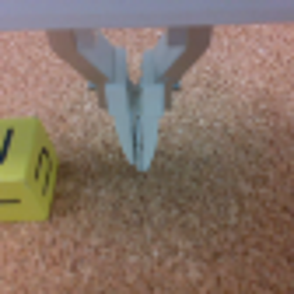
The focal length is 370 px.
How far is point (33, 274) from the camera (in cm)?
15.7
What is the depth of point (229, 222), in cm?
16.6
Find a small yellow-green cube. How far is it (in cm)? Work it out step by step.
Pixel: (29, 162)
Opposite edges: (29, 120), (29, 218)
Apparent size = 218 - 120 = 98 px
Real size ≈ 4.4 cm
Depth = focal length · real size / apparent size = 370 · 4.4 / 98 = 16.6 cm
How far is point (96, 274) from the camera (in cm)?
15.5
